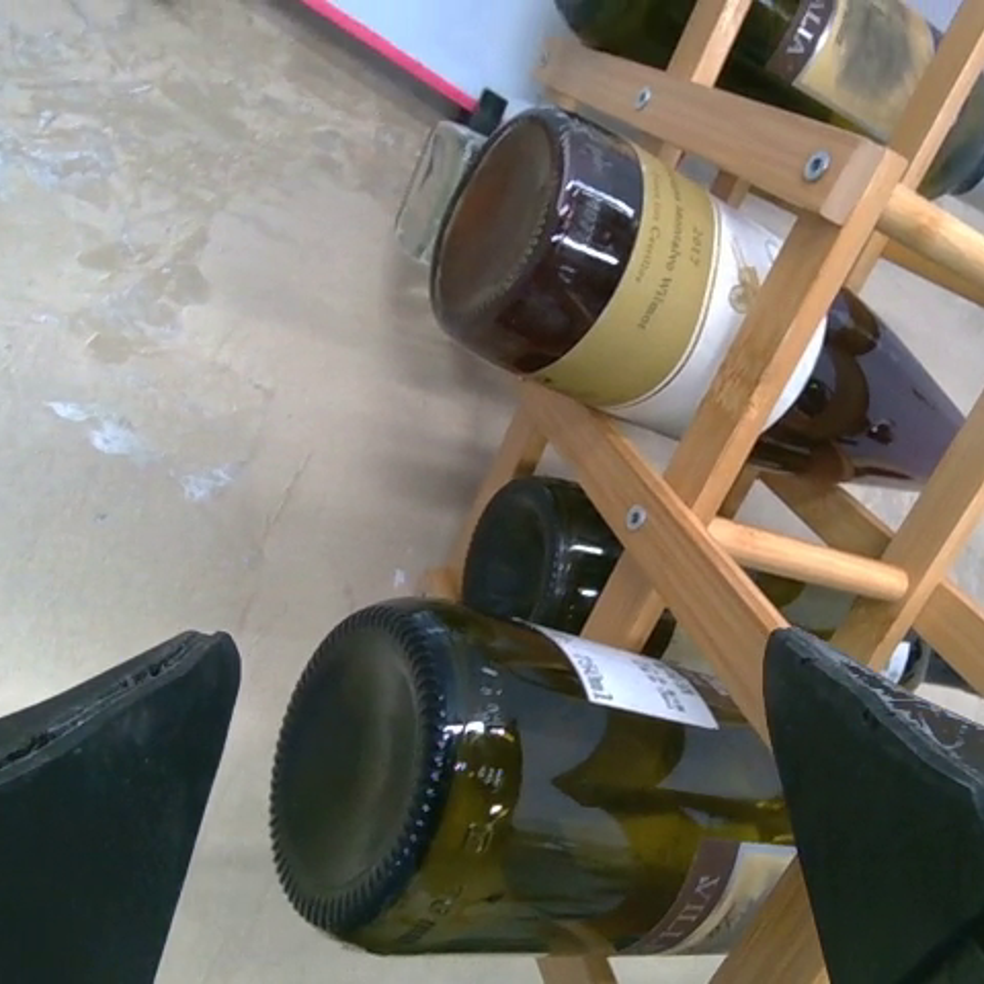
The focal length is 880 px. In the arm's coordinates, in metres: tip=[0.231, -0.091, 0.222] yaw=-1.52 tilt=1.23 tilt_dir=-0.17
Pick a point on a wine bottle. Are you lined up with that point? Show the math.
Wine bottle: at (525, 794)
Going straight down, the gripper lands at: (421, 670)
Error right in the image ≈ 0.022 m
Error up in the image ≈ -0.023 m
Image right, in the arm's axes = (cos(yaw), sin(yaw)) = (cos(-1.52), sin(-1.52)) = (0.051, -0.999)
Image up, in the arm's axes = (-sin(yaw), cos(yaw)) = (0.999, 0.051)
Move = error right × image right + error up × image up = 0.022 × (0.051, -0.999) + (-0.023) × (0.999, 0.051) = (-0.022, -0.023) m
Goal = tip + move = (0.231, -0.091) + (-0.022, -0.023) = (0.209, -0.114) m
Distance to move = √((-0.022)² + (-0.023)²) = 0.032 m
Lined up (within 0.02 m)? 0.032 ≥ 0.02, so no
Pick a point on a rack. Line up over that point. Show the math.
Rack: at (839, 179)
Going straight down, the gripper lands at: (421, 670)
Error right in the image ≈ 0.082 m
Error up in the image ≈ 0.119 m
Image right, in the arm's axes = (cos(yaw), sin(yaw)) = (cos(-1.52), sin(-1.52)) = (0.051, -0.999)
Image up, in the arm's axes = (-sin(yaw), cos(yaw)) = (0.999, 0.051)
Move = error right × image right + error up × image up = 0.082 × (0.051, -0.999) + 0.119 × (0.999, 0.051) = (0.123, -0.076) m
Goal = tip + move = (0.231, -0.091) + (0.123, -0.076) = (0.354, -0.167) m
Distance to move = √(0.123² + (-0.076)²) = 0.145 m
Lined up already (within 0.02 m)? 0.145 ≥ 0.02, so no
